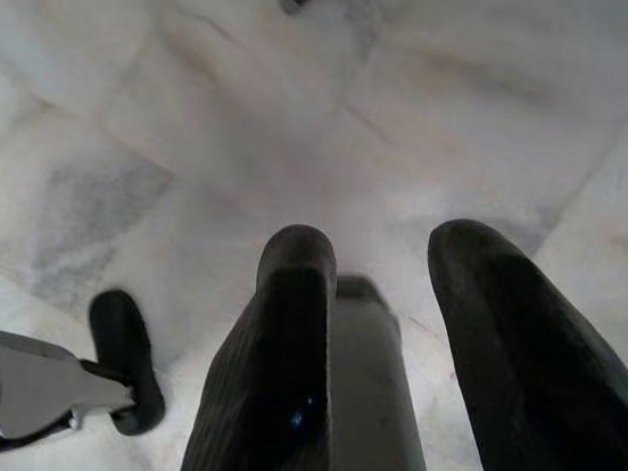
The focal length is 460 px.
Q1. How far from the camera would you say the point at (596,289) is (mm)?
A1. About 582 mm.

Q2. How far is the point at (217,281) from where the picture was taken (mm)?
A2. Around 620 mm.

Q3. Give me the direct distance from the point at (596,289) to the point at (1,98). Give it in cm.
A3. approx 84.3 cm

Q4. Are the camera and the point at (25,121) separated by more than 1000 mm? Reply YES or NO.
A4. NO.

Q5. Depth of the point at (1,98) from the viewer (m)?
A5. Roughly 0.642 m.

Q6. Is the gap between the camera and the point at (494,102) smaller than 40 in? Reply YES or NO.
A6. YES.

